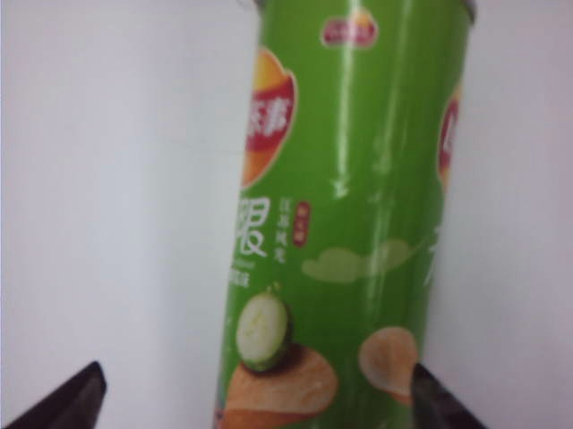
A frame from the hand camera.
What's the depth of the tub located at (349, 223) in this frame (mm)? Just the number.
106
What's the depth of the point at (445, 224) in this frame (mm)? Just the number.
164
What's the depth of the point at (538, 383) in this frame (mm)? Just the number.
156
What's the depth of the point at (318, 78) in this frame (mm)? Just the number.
106
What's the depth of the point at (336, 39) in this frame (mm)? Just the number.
104
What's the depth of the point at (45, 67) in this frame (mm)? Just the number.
218
